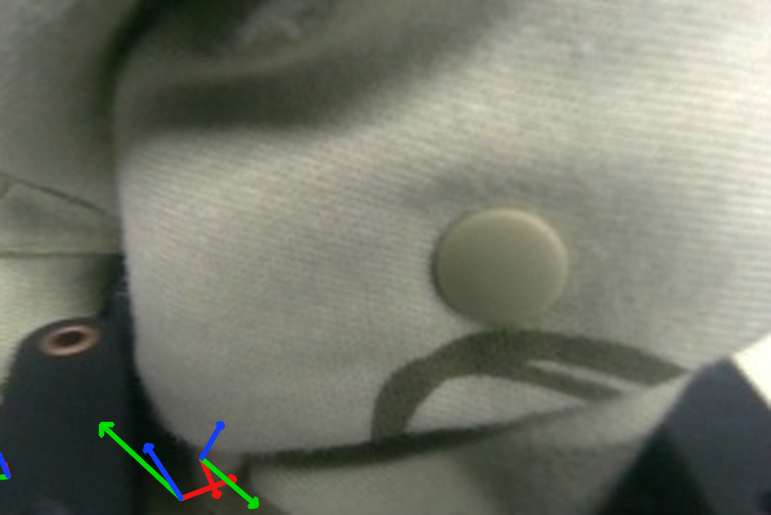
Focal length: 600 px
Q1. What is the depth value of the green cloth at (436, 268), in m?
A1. 0.06 m

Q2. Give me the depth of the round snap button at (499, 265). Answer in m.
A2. 0.06 m

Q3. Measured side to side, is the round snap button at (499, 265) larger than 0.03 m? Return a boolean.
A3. false

